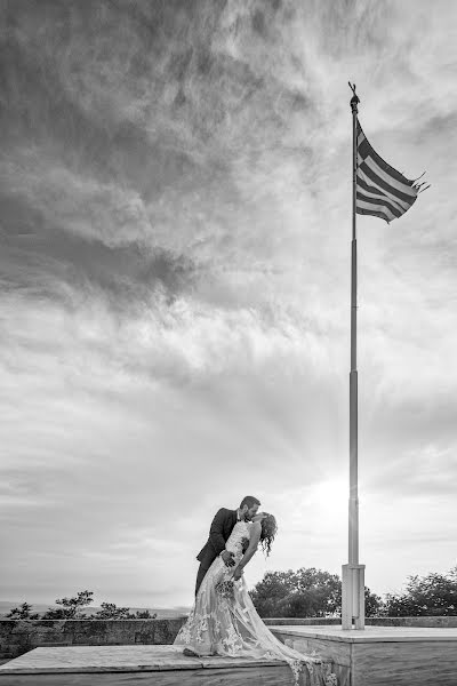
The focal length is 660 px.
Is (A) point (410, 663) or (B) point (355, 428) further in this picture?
(B) point (355, 428)

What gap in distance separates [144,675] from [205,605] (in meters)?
1.52

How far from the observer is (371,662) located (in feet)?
29.4

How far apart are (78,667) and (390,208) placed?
36.7 ft

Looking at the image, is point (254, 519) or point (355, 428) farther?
point (355, 428)

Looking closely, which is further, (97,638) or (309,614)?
(309,614)

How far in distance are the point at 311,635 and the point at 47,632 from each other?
4.73 m

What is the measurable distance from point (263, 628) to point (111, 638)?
12.6ft

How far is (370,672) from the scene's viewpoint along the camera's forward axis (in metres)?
8.90

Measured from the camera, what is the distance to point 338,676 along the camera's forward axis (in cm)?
900

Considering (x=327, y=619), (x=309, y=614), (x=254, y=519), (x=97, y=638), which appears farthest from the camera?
(x=309, y=614)

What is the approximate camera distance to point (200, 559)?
977cm

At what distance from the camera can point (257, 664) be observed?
327 inches

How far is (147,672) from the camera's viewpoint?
7832mm

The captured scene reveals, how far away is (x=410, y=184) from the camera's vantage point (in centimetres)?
1479

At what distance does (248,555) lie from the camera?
360 inches

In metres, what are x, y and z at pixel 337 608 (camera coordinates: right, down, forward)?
(3.12, 7.59, 18.73)

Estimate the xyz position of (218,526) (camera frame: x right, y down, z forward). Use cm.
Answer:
(-14, 264, 945)

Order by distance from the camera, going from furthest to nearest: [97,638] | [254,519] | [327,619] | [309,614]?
[309,614], [327,619], [97,638], [254,519]

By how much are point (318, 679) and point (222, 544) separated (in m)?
2.13

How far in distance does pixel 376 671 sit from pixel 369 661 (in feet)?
0.54

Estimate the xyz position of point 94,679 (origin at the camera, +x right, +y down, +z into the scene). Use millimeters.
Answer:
(-1556, 3900, 7602)

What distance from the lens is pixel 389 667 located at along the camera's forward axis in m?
9.05
